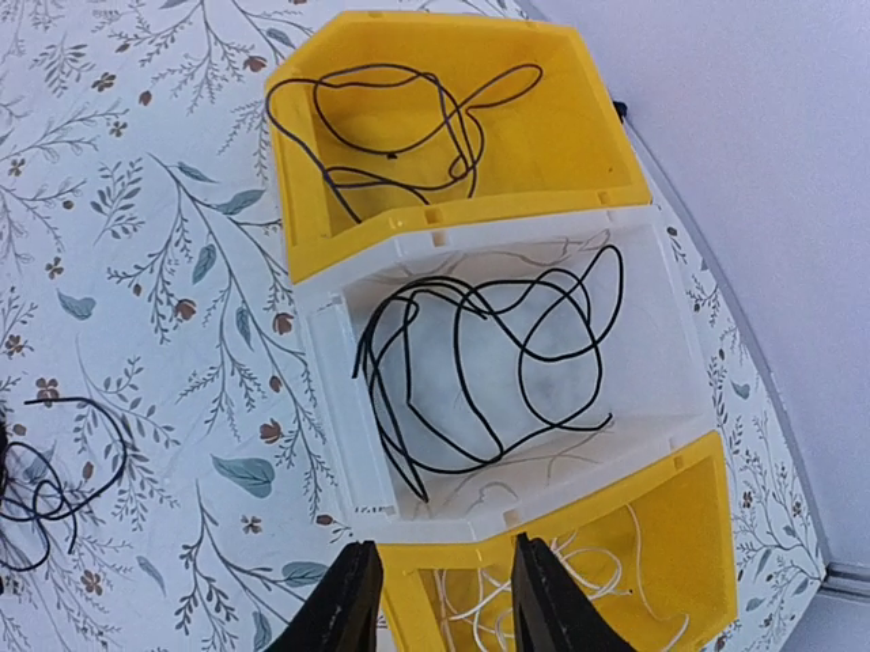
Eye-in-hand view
Query: If a crop mistakenly cut the part of the white bin located at [654, 387] out of the photo, which half was removed, right or left?
A. left
B. right
Result: B
Query: If the white bin located at [654, 387] were knocked straight sideways toward the closer of the photo's left and right edges, which edge would it head for, left or right?
A. right
B. left
Result: A
